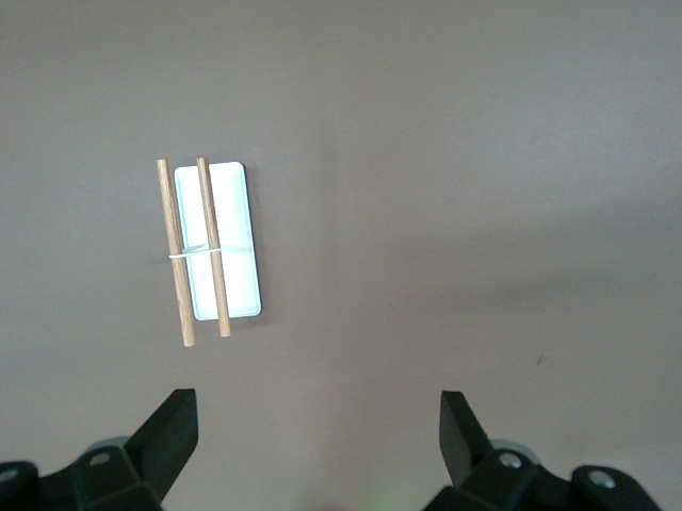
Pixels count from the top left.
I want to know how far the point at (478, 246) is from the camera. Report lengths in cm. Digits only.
65.7
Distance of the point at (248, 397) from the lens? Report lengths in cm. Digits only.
68.7
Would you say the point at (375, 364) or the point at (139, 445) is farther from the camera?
point at (375, 364)
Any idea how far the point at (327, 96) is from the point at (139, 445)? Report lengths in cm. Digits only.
59.4
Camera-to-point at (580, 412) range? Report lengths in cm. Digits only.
69.4
